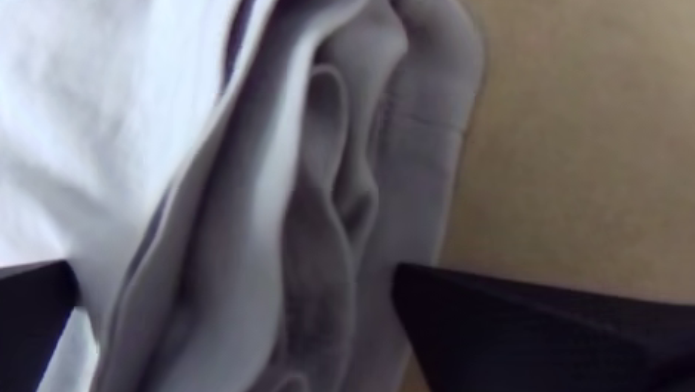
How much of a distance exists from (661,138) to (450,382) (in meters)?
0.072

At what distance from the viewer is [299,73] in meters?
0.082

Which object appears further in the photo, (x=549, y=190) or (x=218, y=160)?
(x=549, y=190)

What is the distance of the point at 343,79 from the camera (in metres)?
0.094

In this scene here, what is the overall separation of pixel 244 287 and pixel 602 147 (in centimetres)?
8.4

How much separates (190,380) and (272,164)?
0.136ft

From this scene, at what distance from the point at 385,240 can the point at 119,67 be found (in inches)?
2.97

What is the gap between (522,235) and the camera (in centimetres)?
11.2

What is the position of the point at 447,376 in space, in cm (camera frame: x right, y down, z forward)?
(2.0, 3.3, 9.0)

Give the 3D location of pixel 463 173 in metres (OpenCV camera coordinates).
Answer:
(0.026, -0.005, 0.112)

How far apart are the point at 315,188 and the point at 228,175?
0.052 ft

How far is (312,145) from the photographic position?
0.301 ft

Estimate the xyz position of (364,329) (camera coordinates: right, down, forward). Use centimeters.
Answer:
(0.4, 2.9, 10.8)

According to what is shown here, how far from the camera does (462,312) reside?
85 mm

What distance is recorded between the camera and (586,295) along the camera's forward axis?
7.0 centimetres

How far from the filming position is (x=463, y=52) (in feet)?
0.365

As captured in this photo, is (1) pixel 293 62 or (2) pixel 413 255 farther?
(2) pixel 413 255

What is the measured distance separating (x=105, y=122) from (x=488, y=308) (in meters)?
0.095

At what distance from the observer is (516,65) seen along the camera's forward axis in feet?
0.371

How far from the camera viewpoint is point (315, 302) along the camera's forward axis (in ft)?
0.321

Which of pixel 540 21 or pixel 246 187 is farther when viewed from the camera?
pixel 540 21
